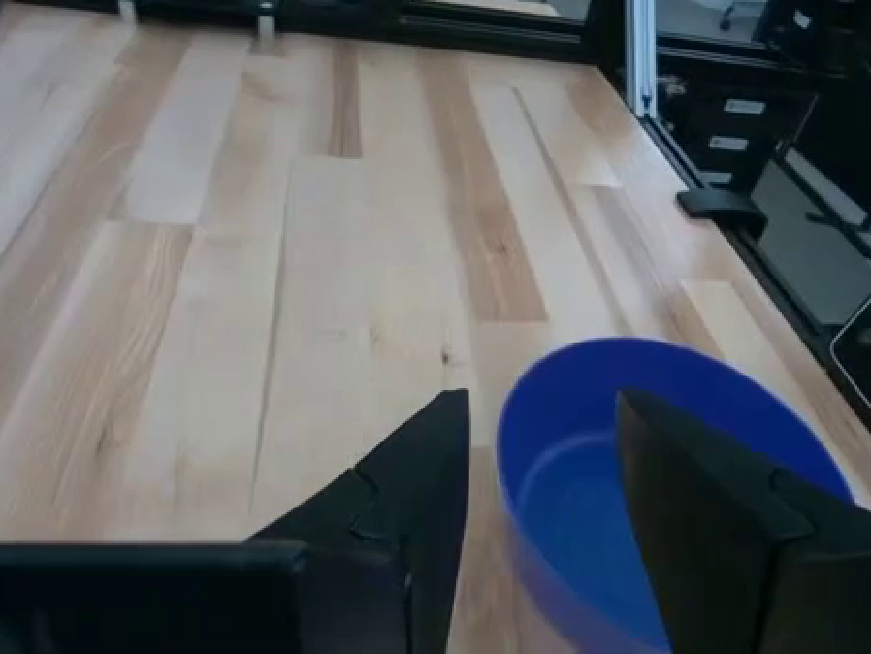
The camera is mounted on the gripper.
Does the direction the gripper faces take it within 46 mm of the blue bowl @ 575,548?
no
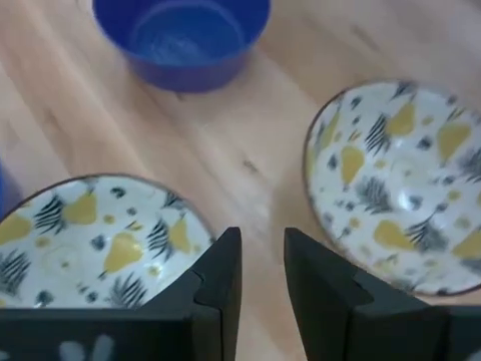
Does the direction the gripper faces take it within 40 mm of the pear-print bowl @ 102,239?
no
